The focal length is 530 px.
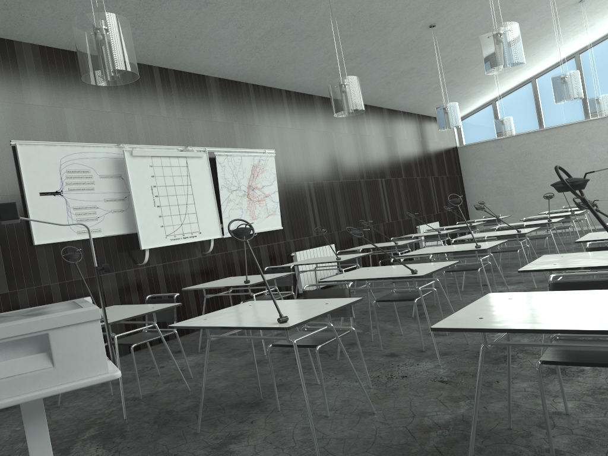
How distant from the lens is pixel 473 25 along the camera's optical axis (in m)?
8.81

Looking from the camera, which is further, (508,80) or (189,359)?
(508,80)

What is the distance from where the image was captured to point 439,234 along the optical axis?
8102mm

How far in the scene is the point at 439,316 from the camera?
5258 millimetres

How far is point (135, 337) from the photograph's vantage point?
4.21 m

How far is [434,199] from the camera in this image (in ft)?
40.8

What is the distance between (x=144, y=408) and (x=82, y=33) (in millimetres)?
2541

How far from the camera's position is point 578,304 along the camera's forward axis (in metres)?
2.07

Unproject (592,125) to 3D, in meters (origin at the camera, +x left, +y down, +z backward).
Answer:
(-6.64, -2.36, -12.13)

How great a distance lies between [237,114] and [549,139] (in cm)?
867

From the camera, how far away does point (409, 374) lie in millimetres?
3599

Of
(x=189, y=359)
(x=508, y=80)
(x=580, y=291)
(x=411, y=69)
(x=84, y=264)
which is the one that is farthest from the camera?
(x=508, y=80)

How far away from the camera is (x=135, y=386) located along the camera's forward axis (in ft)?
14.1

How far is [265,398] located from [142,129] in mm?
3807

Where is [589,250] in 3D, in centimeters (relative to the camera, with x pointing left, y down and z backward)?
(-200, 16, -370)

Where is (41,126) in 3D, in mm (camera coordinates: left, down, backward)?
(2580, -994, -5170)

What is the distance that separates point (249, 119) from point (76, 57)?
103 inches

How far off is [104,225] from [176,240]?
0.81 m

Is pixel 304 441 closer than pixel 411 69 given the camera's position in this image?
Yes

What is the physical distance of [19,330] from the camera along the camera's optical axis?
1.85 meters

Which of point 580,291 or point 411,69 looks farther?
point 411,69

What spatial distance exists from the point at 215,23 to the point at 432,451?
524 cm

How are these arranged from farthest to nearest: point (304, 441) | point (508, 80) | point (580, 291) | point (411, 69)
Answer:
point (508, 80), point (411, 69), point (304, 441), point (580, 291)
